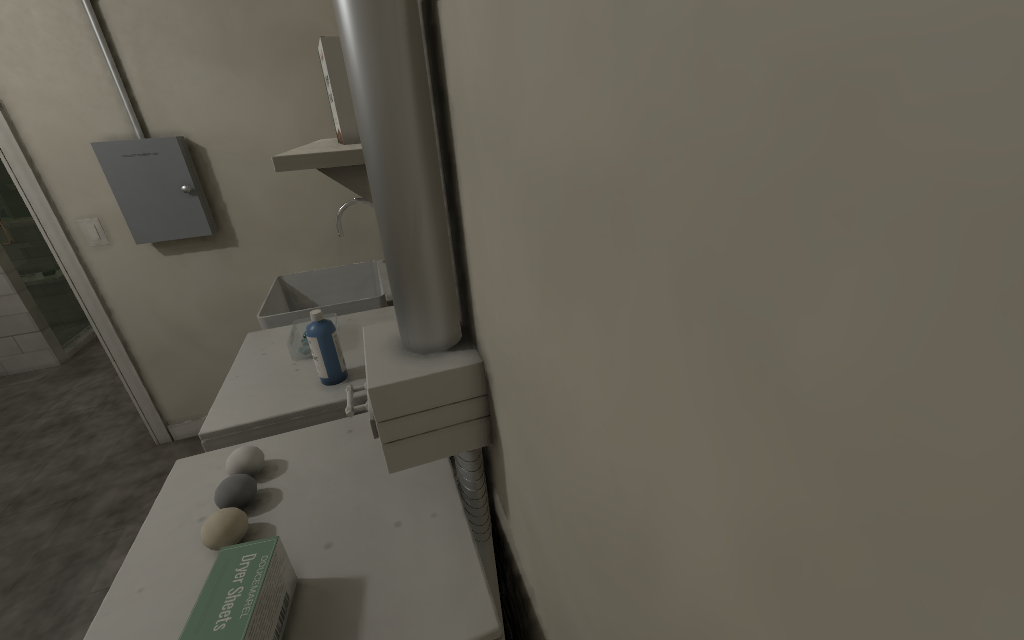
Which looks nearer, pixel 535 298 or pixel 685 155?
pixel 685 155

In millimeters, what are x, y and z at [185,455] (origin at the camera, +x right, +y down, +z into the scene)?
(-1716, 712, 2247)

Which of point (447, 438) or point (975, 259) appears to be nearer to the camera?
point (975, 259)

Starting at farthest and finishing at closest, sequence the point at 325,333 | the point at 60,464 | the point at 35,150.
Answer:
the point at 60,464 → the point at 35,150 → the point at 325,333

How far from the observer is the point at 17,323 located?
3093 mm

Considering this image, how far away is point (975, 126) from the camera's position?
0.293 feet

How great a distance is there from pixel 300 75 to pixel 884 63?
2.356 meters

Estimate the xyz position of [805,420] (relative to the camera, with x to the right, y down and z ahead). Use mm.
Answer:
(97, 33, 142)

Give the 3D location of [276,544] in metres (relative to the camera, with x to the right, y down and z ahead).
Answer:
(-0.343, 0.327, 0.622)

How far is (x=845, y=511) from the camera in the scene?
135 mm

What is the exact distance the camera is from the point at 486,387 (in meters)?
0.659

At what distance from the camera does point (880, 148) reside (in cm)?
10.6

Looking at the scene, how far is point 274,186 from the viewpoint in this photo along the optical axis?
2.068 m

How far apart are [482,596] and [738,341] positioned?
0.631 meters

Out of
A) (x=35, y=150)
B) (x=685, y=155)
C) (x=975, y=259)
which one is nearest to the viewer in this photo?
(x=975, y=259)

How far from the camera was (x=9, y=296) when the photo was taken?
3.019 meters

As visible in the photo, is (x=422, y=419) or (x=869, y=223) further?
(x=422, y=419)

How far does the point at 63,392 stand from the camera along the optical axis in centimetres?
291.9

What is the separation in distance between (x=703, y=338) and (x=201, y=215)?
2347 millimetres

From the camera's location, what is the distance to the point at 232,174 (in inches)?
78.50

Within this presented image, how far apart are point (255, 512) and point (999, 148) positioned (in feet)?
3.289

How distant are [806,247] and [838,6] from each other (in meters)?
0.062

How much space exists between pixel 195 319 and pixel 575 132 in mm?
2539
